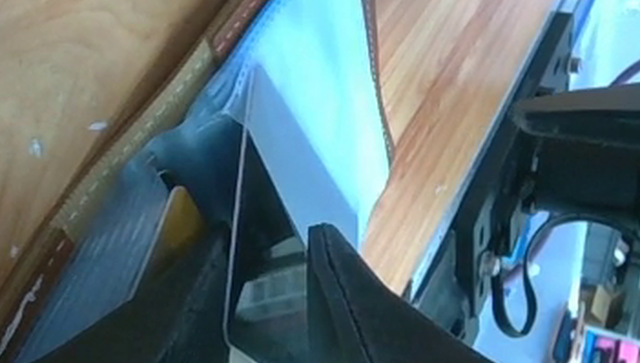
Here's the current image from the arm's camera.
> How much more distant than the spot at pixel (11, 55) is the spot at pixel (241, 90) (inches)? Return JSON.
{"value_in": 1.4}
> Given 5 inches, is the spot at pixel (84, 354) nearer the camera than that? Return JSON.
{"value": true}
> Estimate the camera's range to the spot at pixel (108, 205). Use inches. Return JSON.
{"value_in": 5.1}
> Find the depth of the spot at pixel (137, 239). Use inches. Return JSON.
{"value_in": 4.9}
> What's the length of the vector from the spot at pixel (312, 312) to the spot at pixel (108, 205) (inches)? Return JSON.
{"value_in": 1.5}
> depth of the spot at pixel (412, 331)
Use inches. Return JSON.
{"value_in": 3.7}
